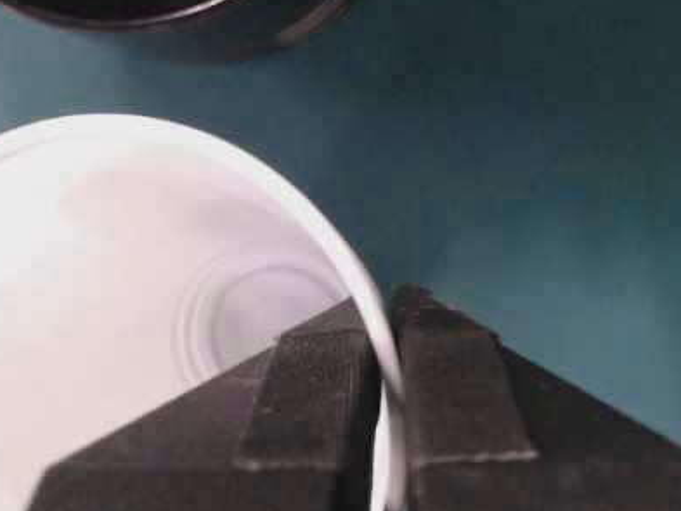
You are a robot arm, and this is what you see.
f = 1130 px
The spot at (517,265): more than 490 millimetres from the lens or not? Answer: nope
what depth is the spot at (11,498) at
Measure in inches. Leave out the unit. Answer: 6.8
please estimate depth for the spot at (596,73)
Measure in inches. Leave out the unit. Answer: 8.5
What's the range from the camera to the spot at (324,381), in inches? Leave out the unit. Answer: 4.2
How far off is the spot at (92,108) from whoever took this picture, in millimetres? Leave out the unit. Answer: 231
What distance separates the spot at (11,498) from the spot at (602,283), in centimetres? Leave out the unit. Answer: 11.6
